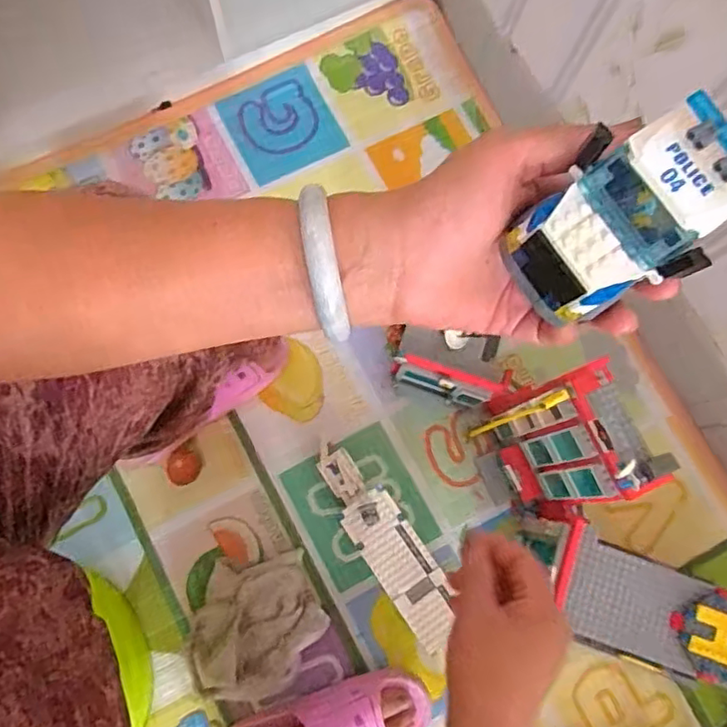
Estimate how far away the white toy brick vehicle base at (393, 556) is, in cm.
71.8
